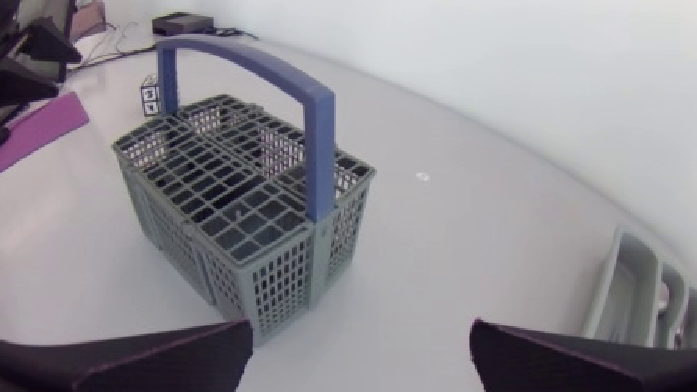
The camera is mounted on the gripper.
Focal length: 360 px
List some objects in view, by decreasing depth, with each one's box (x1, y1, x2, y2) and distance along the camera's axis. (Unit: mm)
- black box: [152, 12, 214, 36]; 848 mm
- black and white cube: [141, 75, 161, 116]; 498 mm

